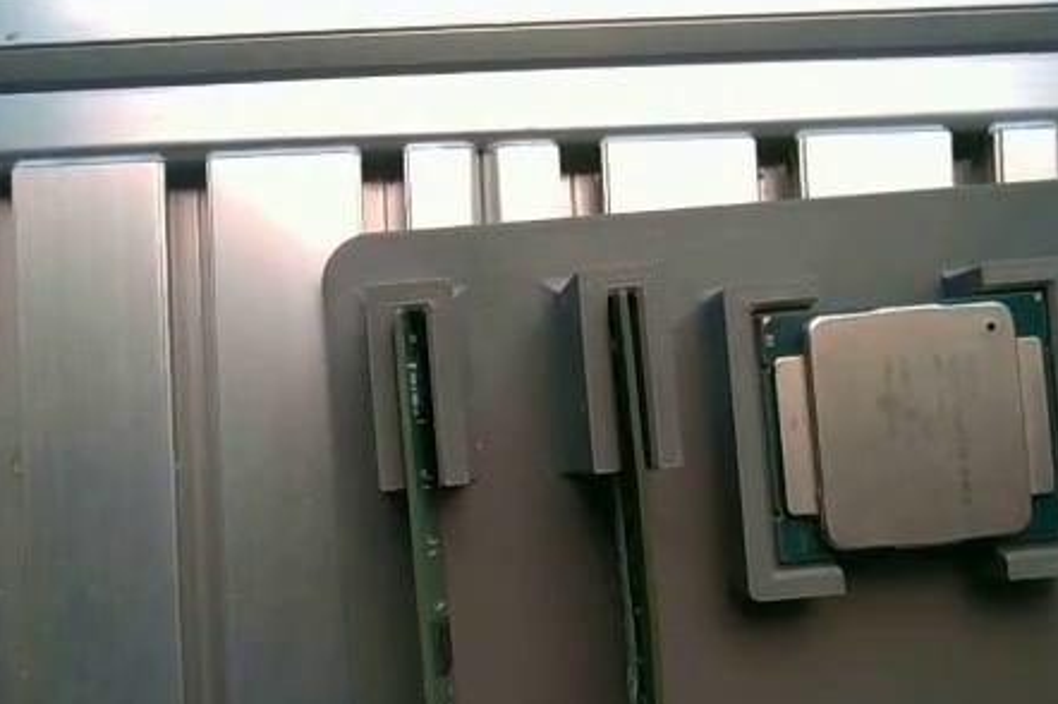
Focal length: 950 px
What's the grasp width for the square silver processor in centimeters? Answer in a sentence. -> The real width of the square silver processor is roughly 3.7 centimeters.
